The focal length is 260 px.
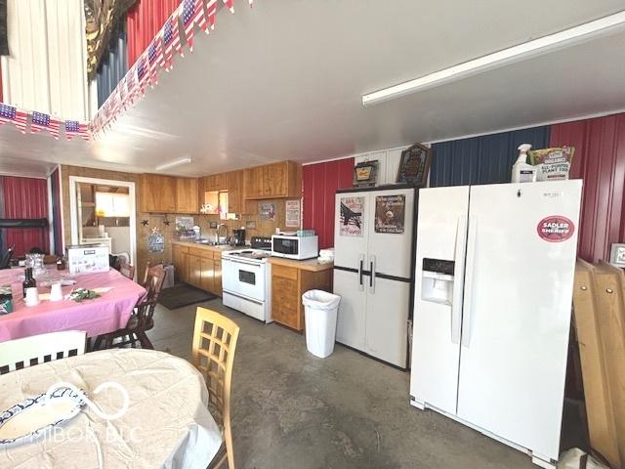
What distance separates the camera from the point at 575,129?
2072 millimetres

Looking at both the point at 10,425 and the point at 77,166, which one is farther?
the point at 77,166

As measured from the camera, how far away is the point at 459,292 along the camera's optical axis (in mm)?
1772

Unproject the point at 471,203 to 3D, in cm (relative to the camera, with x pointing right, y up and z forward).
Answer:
(108, 21, 177)

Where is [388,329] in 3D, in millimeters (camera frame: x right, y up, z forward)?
(747, -940, 2568)

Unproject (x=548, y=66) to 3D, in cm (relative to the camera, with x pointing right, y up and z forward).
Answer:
(124, 88, 137)

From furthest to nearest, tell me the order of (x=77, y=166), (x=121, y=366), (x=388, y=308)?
(x=77, y=166), (x=388, y=308), (x=121, y=366)

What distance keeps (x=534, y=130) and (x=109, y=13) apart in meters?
3.49

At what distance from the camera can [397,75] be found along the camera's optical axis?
148 centimetres

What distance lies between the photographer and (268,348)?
2.88m

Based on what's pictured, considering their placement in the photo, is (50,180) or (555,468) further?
(50,180)

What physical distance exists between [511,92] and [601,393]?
1.90 m

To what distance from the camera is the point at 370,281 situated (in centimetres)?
266

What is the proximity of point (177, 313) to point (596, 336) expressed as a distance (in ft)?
14.4

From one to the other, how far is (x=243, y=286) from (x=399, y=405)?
2.42 metres

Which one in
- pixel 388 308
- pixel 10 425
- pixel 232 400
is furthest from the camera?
pixel 388 308

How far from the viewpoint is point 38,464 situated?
0.73 m

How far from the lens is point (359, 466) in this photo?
155 centimetres

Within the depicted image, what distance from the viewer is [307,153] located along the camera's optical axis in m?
3.30

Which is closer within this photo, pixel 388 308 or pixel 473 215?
pixel 473 215

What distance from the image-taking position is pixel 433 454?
1.64m

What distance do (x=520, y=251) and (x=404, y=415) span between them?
4.70 feet

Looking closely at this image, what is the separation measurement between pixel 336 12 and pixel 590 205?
2.41 meters
